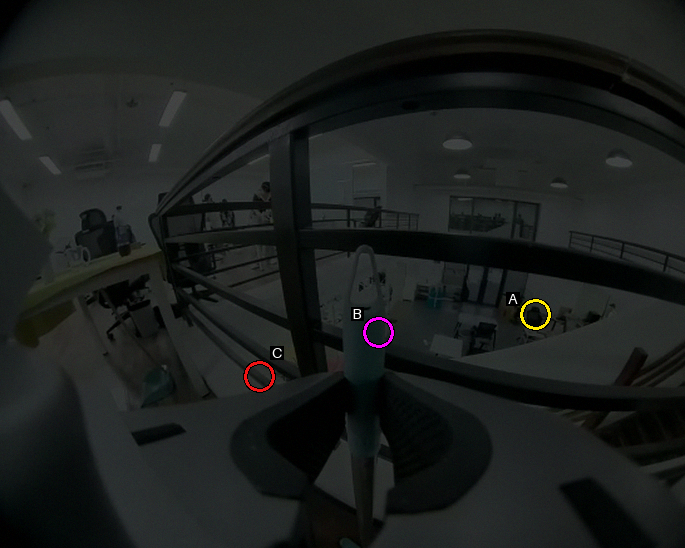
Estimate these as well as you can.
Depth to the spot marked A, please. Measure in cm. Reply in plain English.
Roughly 360.5 cm.

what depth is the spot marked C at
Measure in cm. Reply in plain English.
67.1 cm or so.

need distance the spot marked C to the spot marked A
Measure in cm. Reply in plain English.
Looks like 630.0 cm.

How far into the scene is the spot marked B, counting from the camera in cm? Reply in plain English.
Estimated at 7.4 cm.

